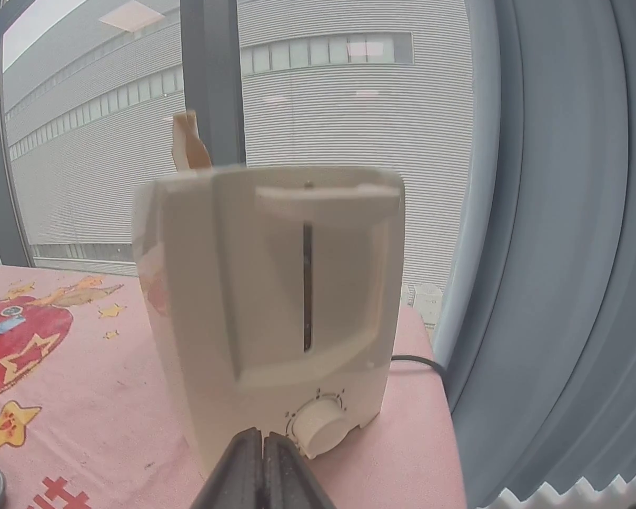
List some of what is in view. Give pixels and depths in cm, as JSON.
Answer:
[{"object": "bread", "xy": [186, 141], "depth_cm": 13.2}, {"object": "knob", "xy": [317, 424], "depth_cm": 11.8}, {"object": "toaster", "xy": [267, 279], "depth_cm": 10.0}]

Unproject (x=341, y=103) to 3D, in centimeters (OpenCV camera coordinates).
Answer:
(6.6, -35.8, 62.6)

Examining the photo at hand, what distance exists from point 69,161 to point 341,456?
1367 millimetres

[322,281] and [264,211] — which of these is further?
[322,281]

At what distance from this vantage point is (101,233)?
915 millimetres

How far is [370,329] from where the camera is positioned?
14.5cm

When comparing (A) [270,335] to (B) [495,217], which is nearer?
(A) [270,335]

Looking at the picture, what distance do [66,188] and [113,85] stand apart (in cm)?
52.5

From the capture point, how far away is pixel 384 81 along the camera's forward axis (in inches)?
23.36

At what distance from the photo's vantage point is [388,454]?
0.489 feet

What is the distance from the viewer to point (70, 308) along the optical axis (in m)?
0.295

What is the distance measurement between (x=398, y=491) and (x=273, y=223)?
0.163 m

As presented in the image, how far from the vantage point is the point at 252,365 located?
10.5 cm

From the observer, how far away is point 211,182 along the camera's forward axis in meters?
0.082

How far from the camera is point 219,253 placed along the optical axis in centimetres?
8.7

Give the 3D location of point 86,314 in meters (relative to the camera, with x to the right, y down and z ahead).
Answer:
(-0.316, 0.075, 0.285)

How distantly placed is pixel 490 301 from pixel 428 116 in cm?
41.8

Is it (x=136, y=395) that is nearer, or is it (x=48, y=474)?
(x=48, y=474)
